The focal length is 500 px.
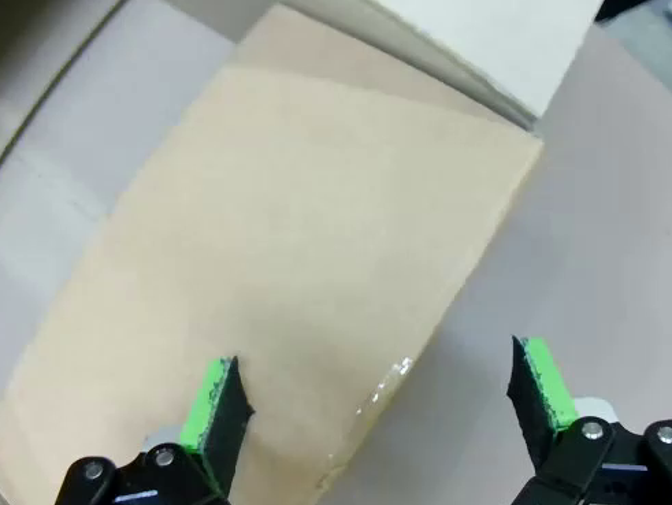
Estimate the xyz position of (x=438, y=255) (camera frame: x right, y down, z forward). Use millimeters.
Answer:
(32, 1, 152)

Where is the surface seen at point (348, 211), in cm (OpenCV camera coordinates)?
(0.4, -1.3, 15.9)

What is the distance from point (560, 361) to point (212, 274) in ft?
0.67

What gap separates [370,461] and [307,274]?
142 millimetres

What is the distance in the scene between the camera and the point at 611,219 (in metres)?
0.27

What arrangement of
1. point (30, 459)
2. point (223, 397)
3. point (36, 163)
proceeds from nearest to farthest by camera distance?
1. point (223, 397)
2. point (30, 459)
3. point (36, 163)

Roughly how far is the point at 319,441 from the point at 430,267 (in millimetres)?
64

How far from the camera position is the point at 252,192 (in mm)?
166

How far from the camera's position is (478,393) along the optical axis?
257 millimetres

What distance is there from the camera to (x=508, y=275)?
26.5 cm

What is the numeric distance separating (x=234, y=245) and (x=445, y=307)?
2.77 inches

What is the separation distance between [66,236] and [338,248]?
169mm

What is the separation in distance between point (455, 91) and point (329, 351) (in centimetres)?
9.7

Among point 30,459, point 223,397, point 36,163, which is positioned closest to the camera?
point 223,397

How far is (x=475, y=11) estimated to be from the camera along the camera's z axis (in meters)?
0.16

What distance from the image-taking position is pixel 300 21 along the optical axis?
0.599ft

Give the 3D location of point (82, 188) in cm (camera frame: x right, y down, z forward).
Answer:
(-13.7, -3.4, 24.5)

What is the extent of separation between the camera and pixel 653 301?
0.27m

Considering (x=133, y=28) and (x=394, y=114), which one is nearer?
(x=394, y=114)

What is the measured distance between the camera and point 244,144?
0.561 ft

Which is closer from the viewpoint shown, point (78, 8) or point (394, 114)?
point (394, 114)

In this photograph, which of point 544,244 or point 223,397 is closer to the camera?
point 223,397

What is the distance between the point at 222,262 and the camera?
0.530 feet
